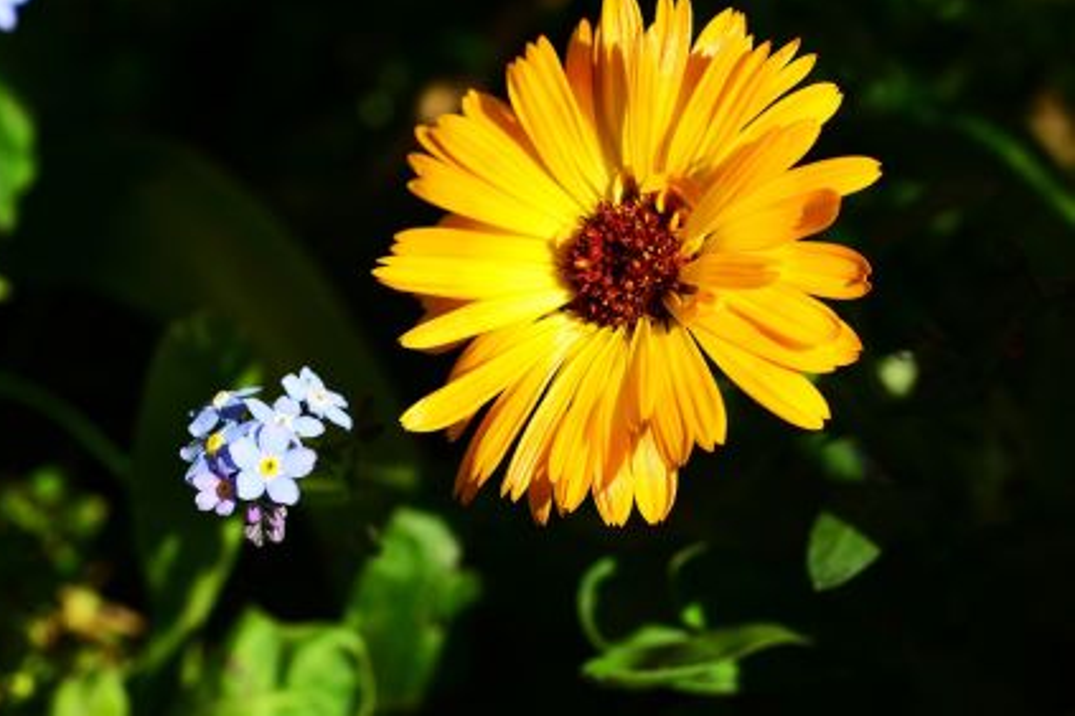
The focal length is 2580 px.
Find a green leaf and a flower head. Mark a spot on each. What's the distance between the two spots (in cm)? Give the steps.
Green leaf: pixel (232, 275), depth ~ 35.9 cm
Flower head: pixel (626, 255), depth ~ 29.2 cm
Offset in the image plane ~ 5.0 cm
Depth offset = 35.9 - 29.2 = 6.7 cm
Total distance = sqrt(offset in the image plane**2 + depth offset**2) = sqrt(5.0**2 + 6.7**2) = 8.4 cm
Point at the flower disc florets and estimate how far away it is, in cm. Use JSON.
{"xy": [626, 260], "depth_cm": 29.2}
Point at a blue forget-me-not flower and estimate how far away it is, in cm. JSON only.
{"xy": [257, 450], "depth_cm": 26.6}
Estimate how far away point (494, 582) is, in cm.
34.3
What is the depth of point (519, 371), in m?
0.279
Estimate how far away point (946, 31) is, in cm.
37.4
